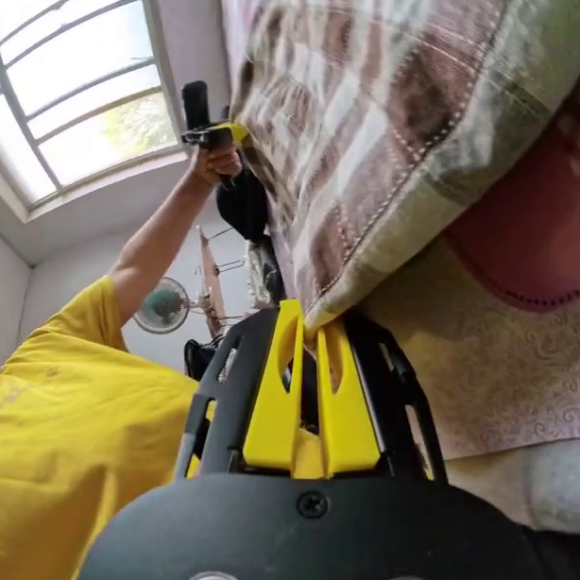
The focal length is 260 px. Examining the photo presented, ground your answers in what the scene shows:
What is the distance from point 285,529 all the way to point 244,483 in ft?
0.04

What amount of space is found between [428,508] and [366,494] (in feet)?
0.04

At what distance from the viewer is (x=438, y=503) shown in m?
0.04

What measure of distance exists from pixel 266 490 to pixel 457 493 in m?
0.04

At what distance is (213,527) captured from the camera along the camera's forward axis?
37 mm

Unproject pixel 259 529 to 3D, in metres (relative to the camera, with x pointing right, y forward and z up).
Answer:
(-0.007, 0.037, -0.045)

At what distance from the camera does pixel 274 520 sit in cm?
3.9

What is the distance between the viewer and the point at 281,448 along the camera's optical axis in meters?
0.06

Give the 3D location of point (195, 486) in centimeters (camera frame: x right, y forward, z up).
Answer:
(-2.1, 4.4, -4.1)

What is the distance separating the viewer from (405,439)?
0.192 ft

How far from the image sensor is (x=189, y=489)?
0.04m

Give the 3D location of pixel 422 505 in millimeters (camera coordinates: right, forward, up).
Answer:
(27, 38, -44)

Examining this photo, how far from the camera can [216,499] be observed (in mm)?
42

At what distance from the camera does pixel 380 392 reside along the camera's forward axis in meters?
0.07

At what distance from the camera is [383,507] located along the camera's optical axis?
0.04 m
